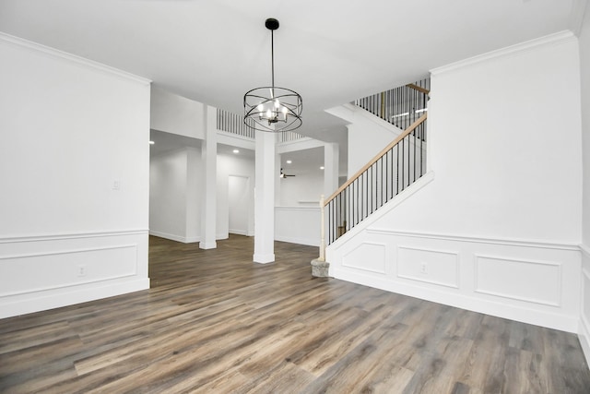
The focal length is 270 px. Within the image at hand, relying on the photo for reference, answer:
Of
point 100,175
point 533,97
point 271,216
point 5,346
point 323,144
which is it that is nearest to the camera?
point 5,346

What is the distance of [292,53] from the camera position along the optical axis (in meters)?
3.06

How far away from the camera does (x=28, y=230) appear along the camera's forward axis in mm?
2885

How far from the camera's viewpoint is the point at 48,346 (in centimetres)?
221

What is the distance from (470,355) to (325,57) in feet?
10.4

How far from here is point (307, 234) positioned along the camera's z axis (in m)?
7.51

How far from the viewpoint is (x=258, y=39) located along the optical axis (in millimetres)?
2789

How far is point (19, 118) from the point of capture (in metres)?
2.84

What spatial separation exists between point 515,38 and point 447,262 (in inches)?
96.3

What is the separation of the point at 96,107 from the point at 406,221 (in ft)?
13.5

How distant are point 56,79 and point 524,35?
194 inches

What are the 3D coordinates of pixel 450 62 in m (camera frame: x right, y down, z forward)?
(1.83, -1.59, 3.23)

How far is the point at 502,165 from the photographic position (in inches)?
116

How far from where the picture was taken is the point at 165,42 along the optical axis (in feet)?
9.36

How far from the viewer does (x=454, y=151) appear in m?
3.27

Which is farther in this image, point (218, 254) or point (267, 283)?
point (218, 254)

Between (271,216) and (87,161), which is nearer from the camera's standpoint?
(87,161)

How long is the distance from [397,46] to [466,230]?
218 cm

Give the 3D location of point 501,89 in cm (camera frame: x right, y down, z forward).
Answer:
(224, -117, 298)

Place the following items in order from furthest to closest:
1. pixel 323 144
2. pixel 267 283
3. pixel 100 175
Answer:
pixel 323 144 → pixel 267 283 → pixel 100 175

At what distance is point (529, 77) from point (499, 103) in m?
0.33

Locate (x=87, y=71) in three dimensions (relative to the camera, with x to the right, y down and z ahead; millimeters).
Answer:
(-2452, -1479, 3230)

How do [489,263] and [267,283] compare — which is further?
[267,283]
